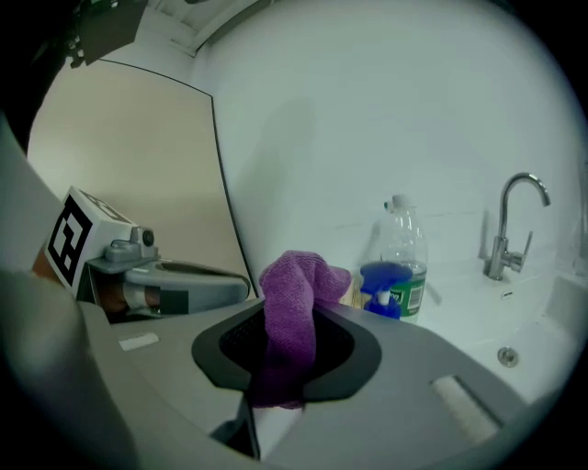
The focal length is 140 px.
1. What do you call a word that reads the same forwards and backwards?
A palindrome
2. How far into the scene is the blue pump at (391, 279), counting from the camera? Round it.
Roughly 3 inches.
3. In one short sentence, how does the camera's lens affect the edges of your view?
The wide-angle lens bends the scene and leaves the corners dark.
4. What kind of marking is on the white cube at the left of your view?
A black-and-white square fiducial marker
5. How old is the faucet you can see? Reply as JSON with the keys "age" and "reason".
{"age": null, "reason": "The photo can't show how old the faucet is."}
